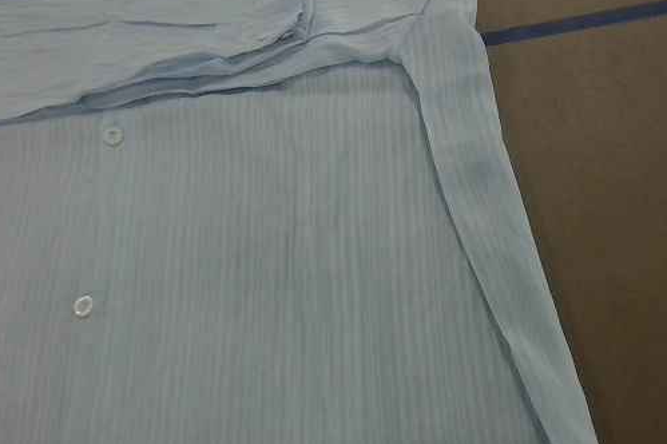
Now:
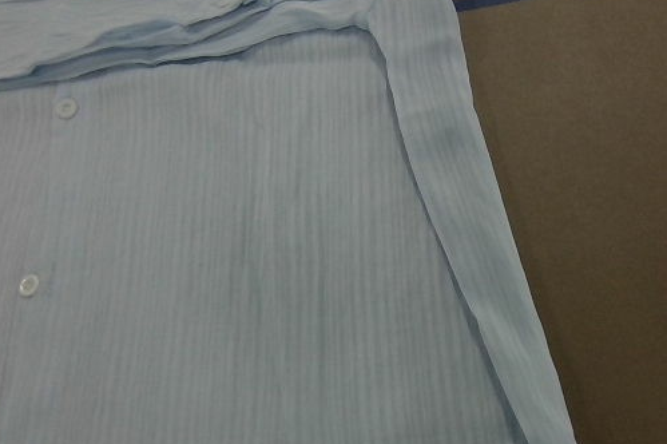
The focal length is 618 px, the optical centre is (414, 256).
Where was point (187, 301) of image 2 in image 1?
[236, 323]
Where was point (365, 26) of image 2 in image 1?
[398, 60]
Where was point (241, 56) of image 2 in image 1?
[279, 87]
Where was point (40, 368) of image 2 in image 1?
[99, 385]
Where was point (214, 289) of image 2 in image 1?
[261, 312]
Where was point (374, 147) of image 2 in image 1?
[409, 178]
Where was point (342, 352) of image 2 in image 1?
[383, 373]
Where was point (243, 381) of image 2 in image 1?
[291, 399]
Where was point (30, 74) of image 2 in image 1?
[76, 102]
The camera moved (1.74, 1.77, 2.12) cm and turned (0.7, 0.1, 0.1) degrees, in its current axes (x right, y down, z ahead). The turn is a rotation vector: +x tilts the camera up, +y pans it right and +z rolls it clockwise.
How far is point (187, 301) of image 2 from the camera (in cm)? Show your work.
In image 1: (236, 323)
Lens distortion: small
With the camera's turn undone = (236, 323) rotated by (-0.7, -0.1, -0.1) degrees = (235, 331)
Disparity in x = 235 - 187 = 48 px
Pixels from centre = 235 - 414 = -179 px
Depth = (focal length * move right - pixels from centre * move ahead) / disparity = (618 * 1.74 - (-179) * 2.12) / 48 = (1075.32 - (-379.48)) / 48 = 1454.8 / 48 = 30.3 cm
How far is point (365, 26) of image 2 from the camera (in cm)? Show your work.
In image 1: (398, 60)
Lens distortion: small
With the camera's turn undone = (398, 60) rotated by (-0.7, -0.1, -0.1) degrees = (397, 68)
Disparity in y = 68 - 26 = 42 px
Pixels from centre = 68 - 256 = -188 px
Depth = (focal length * move down - pixels from centre * move ahead) / disparity = (618 * 1.77 - (-188) * 2.12) / 42 = (1093.86 - (-398.56)) / 42 = 1492.42 / 42 = 35.5 cm
